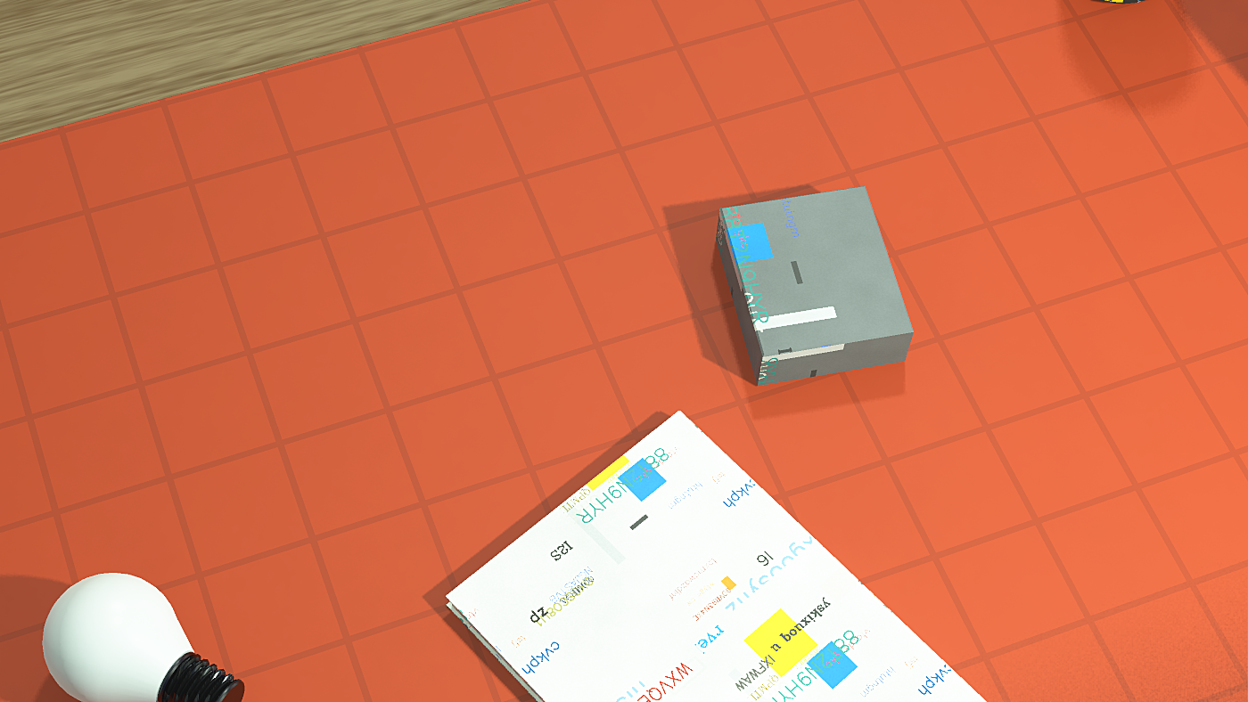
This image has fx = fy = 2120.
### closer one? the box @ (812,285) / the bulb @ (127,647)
the bulb

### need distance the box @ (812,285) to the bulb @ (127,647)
around 348 mm

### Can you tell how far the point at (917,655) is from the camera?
around 904 mm

